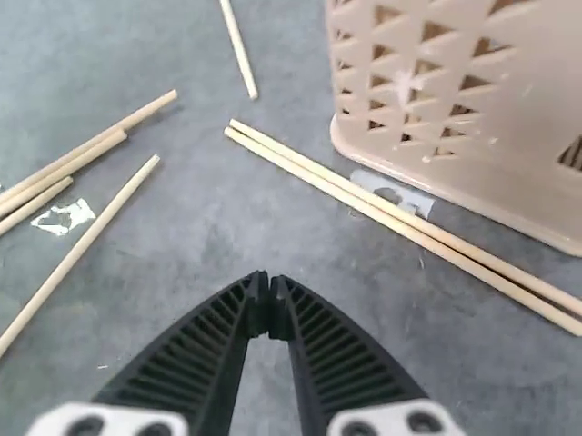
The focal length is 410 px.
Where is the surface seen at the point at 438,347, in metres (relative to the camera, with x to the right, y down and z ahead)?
(0.066, 0.058, 0.180)

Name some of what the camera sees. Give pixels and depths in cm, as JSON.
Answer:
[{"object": "basket", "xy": [455, 109], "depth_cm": 14.6}]

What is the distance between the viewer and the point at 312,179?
0.697 ft

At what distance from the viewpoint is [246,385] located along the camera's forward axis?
187 mm

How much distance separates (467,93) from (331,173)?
3.40 inches

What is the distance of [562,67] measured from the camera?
10.9 cm

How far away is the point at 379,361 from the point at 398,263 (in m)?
0.109

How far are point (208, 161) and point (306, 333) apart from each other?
146 millimetres

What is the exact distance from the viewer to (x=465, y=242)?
0.190 m

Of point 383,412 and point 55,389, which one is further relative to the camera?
point 55,389

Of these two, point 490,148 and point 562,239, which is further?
point 562,239

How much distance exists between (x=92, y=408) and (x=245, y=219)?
14.5cm

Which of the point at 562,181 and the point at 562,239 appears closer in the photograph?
the point at 562,181

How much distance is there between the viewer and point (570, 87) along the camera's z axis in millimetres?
113

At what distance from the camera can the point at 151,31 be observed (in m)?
0.267

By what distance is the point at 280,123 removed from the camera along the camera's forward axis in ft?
0.757

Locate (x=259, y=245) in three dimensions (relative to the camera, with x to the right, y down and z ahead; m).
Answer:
(-0.014, 0.016, 0.208)

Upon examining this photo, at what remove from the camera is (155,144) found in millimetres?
238
